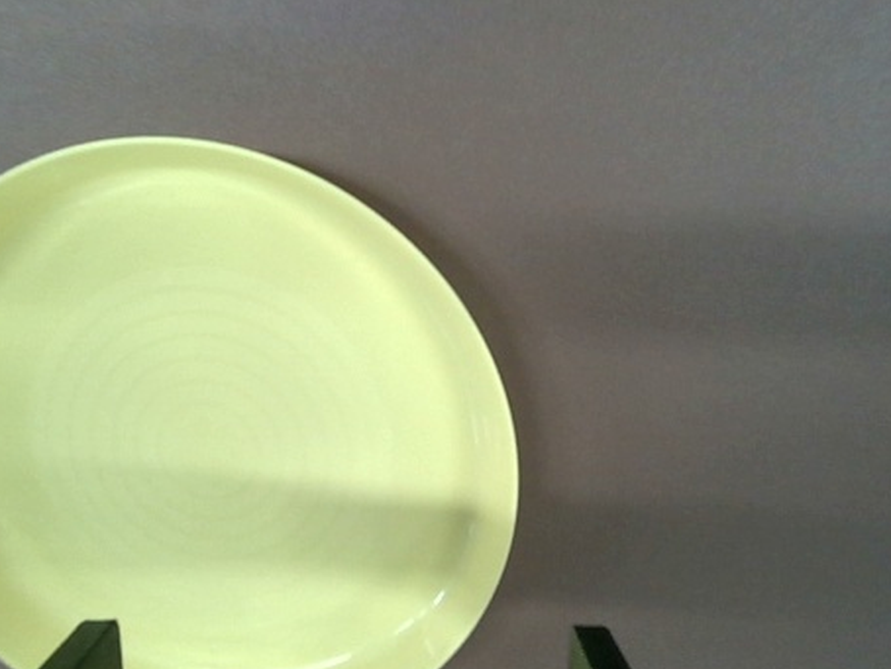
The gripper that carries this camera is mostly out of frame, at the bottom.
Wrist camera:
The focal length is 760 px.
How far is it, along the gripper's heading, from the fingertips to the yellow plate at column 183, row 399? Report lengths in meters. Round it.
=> Around 0.06 m to go.
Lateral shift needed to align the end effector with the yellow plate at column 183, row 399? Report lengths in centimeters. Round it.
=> Maybe 5 cm to the left.
